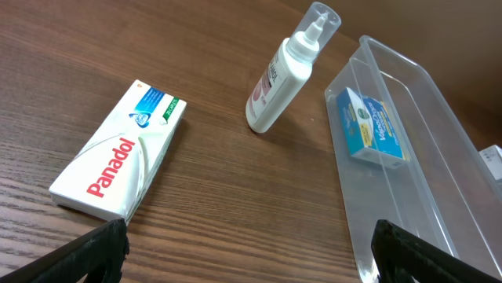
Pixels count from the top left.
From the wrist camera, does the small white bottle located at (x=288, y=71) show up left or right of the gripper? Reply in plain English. Right, as far as I can tell.
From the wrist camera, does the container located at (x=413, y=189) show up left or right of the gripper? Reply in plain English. Right, as far as I can tell.
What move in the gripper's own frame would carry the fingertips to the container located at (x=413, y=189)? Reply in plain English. Go 14.1 centimetres right, 6.1 centimetres down and 10.8 centimetres forward.
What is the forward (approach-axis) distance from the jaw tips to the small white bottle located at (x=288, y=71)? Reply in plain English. Estimated 16.6 centimetres.
